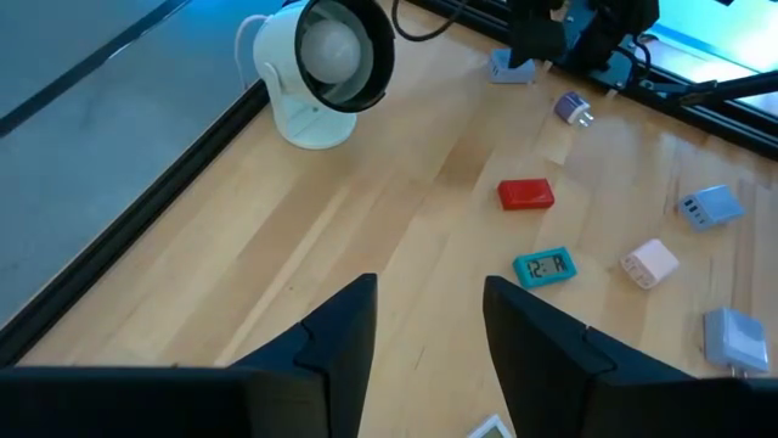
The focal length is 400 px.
Suppose a toss meant for the red block seen at <525, 194> hit the light blue plug-shaped block seen at <736, 342> instead. Did it go wide to the left or right of the target, as seen by the camera? right
Which direction should the red block seen at <525, 194> be nudged, right or left, to bring it sideways toward the light blue plug-shaped block seen at <736, 342> in the picture? right
Hooking the small blue block seen at <711, 207> and towing it rightward across the picture would take it which way, away from the centre or toward the centre? away from the centre
If the camera panned left, would the small blue block seen at <711, 207>'s distance from the centre of the view grow? yes
